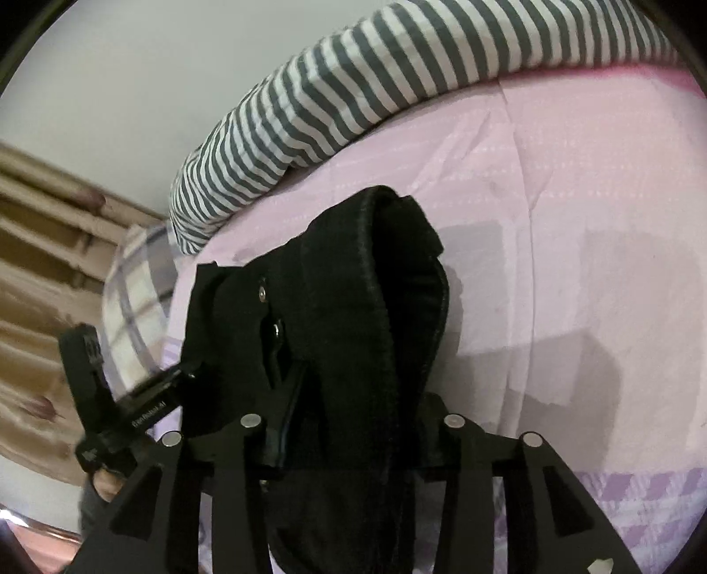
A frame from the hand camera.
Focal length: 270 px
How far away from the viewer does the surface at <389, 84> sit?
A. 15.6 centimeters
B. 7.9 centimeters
A. 15.6 centimeters
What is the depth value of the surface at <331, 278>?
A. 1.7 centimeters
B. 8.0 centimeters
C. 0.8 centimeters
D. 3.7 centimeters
B. 8.0 centimeters
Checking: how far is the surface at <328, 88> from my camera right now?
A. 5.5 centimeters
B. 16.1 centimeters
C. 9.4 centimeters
B. 16.1 centimeters
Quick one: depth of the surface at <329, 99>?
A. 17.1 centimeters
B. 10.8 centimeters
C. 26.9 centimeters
A. 17.1 centimeters
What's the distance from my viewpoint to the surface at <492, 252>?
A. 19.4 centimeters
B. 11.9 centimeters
B. 11.9 centimeters
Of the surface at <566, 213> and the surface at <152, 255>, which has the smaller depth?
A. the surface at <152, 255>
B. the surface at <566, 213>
B. the surface at <566, 213>
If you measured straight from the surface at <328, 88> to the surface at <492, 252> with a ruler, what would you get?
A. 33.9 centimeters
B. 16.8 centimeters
B. 16.8 centimeters
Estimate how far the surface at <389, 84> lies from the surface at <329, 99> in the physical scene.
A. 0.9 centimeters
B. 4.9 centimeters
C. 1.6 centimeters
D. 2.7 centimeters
B. 4.9 centimeters
